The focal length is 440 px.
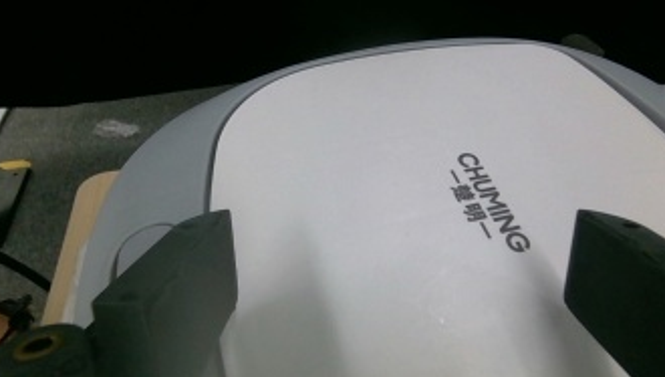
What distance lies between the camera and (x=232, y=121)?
15.8cm

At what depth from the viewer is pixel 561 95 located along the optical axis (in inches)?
6.36

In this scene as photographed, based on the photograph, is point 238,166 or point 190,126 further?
point 190,126

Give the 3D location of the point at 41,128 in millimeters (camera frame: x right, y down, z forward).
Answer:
(-1022, -212, 1616)

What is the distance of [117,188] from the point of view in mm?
143

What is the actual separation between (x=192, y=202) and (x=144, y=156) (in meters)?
0.039

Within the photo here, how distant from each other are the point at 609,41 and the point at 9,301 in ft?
5.291

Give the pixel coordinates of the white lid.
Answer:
[359, 128]

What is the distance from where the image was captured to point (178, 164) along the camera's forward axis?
14.4 centimetres

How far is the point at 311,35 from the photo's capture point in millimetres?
1247

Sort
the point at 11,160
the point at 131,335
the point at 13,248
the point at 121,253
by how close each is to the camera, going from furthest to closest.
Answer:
the point at 11,160, the point at 13,248, the point at 121,253, the point at 131,335

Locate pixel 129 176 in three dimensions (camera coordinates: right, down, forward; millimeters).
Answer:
(-65, -4, 146)

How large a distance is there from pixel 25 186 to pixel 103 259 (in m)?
1.590

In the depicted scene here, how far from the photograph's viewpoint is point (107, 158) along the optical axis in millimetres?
1501

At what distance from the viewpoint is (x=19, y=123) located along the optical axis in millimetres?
1638

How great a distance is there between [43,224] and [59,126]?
17.71 inches

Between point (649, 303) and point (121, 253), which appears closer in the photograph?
point (649, 303)

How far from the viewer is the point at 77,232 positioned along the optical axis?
1.475 feet
